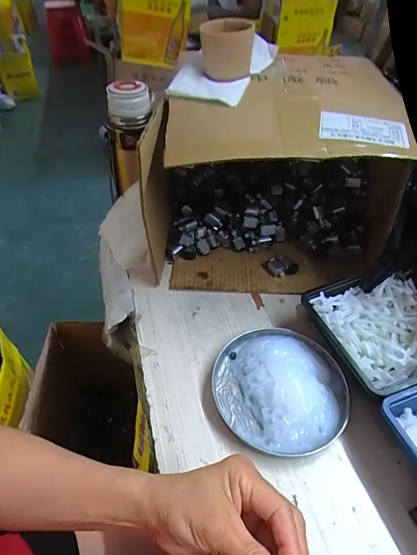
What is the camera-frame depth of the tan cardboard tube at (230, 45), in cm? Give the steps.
Edges: (227, 18), (227, 82)
True size across the line of sight ~ 7.9 cm
Size in the image = 82 - 18 = 64 px
Focal length ~ 350 px
Distance = focal length * true size / size in the image = 350 * 7.9 / 64 = 43.2 cm
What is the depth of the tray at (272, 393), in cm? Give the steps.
Edges: (212, 393), (349, 393)
True size across the line of sight ~ 15.1 cm
Size in the image = 349 - 212 = 137 px
Distance = focal length * true size / size in the image = 350 * 15.1 / 137 = 38.6 cm
